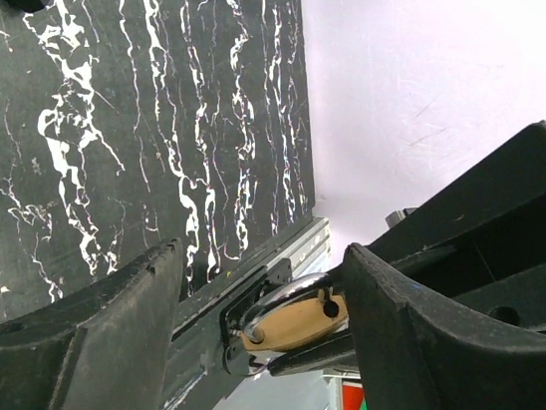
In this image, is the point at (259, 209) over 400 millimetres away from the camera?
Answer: yes
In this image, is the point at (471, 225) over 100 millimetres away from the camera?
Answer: yes
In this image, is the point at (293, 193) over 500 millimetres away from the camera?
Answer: yes
